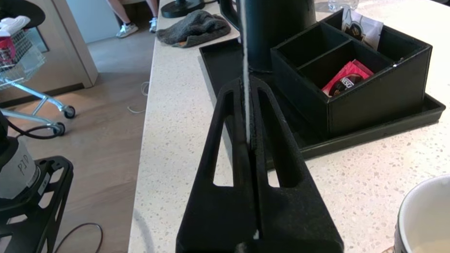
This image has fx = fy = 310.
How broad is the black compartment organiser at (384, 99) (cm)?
18.5 centimetres

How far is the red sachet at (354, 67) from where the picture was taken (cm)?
37.2 centimetres

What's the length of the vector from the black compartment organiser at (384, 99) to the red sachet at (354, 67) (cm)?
6.0 centimetres

